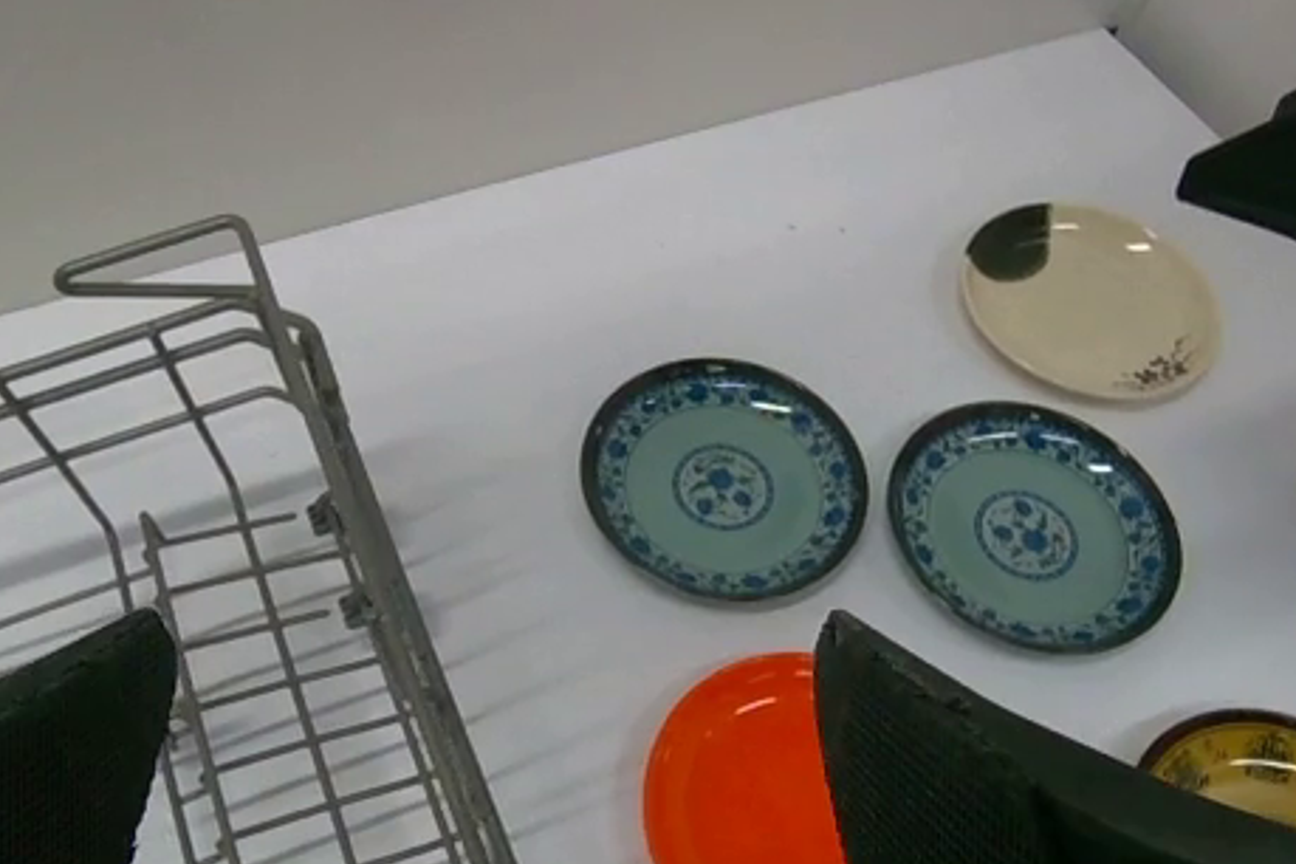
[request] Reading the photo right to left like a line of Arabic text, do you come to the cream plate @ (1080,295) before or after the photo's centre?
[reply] before
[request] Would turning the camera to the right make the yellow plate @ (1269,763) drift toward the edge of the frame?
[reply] no
